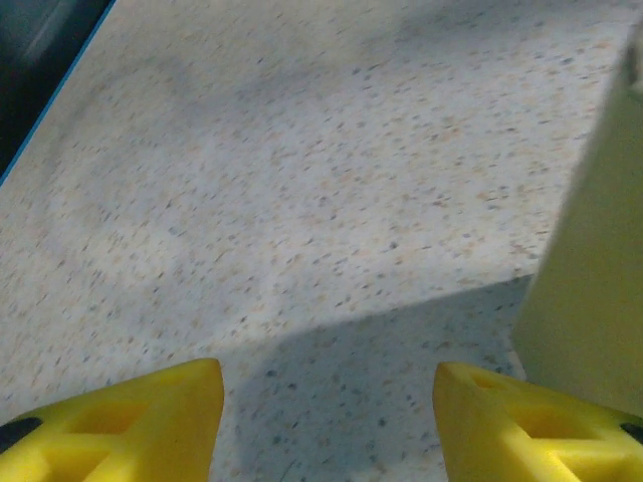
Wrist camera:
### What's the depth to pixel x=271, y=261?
195 mm

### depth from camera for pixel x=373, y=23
234 mm

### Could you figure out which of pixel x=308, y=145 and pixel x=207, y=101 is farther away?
pixel x=207, y=101

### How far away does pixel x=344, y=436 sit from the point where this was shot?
155 mm

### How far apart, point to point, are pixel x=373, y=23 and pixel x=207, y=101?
115 mm

